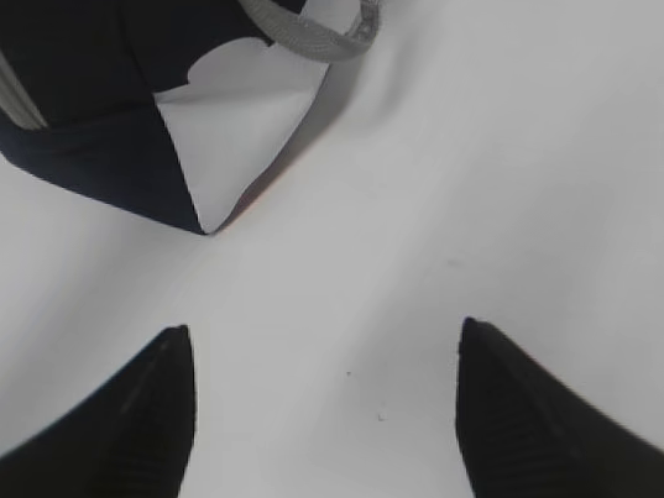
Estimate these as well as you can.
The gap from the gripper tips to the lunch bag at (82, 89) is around 7.5 inches.
